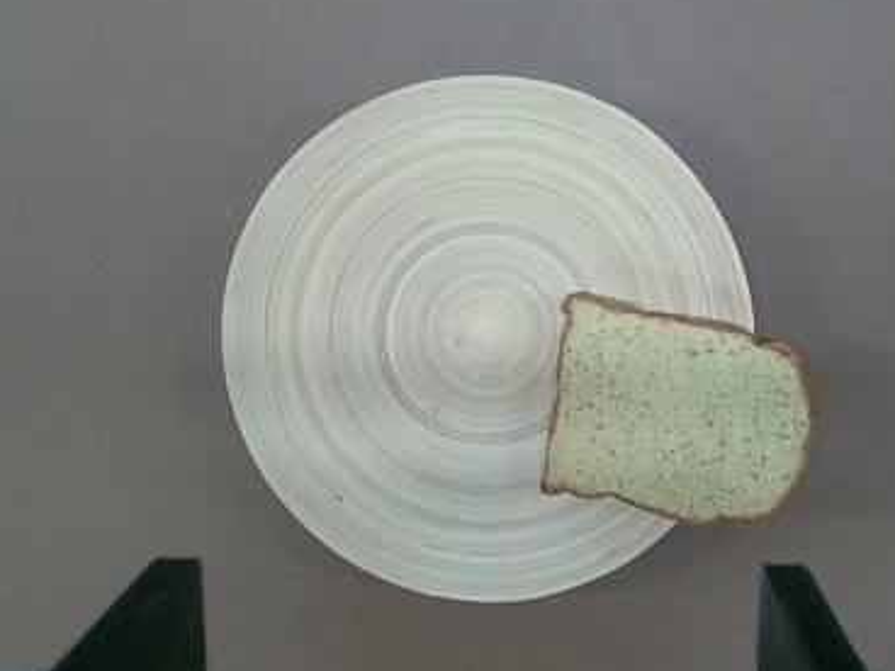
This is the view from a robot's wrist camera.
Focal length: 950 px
how far left-right is the plate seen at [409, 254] relative to the hand
(in cm)
Answer:
left: 7.0 cm
Which side of the fingers is the bread on, and how far over, in cm?
Answer:
right: 8.3 cm
